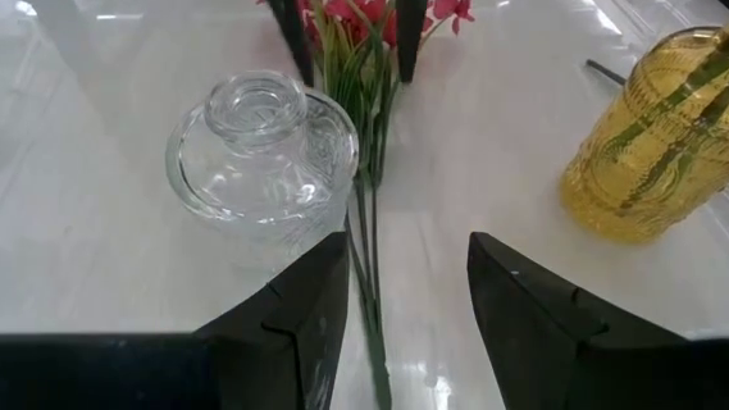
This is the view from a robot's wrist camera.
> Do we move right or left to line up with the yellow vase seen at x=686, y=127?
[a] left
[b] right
b
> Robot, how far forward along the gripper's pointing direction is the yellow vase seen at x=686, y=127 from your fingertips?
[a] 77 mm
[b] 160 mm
a
